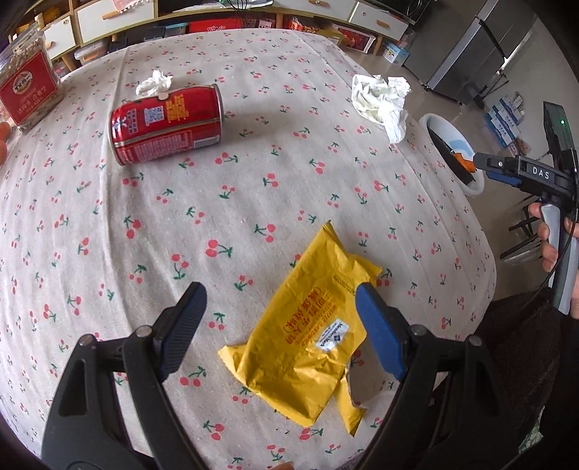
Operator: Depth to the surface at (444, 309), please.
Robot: 16.3 centimetres
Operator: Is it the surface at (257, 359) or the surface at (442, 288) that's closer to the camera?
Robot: The surface at (257, 359)
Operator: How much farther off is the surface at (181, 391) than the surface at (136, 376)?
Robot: 5.7 centimetres
